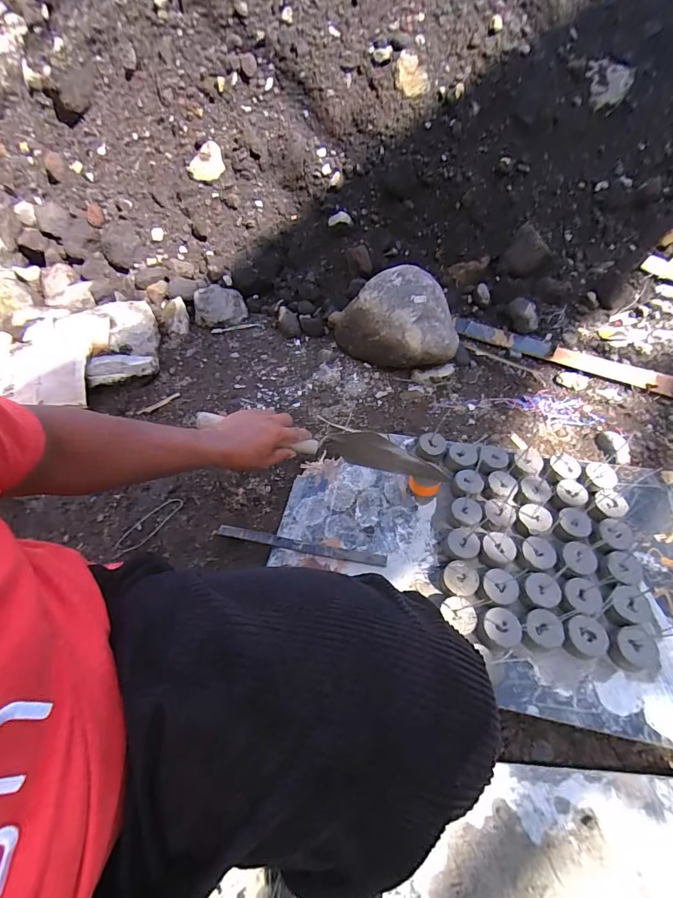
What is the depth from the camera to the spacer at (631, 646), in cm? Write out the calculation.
Edge pixels: (609, 651), (658, 651)
Real span across the view: about 7.1 cm
Apparent span = 658 - 609 = 49 px
Focal length: about 400 px
Distance from the camera = focal length * real span / apparent span = 400 * 7.1 / 49 = 58.0 cm
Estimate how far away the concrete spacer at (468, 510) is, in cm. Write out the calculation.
Edge pixels: (450, 512), (483, 512)
Real span across the view: about 5.6 cm
Apparent span = 483 - 450 = 33 px
Distance from the camera = focal length * real span / apparent span = 400 * 5.6 / 33 = 67.9 cm
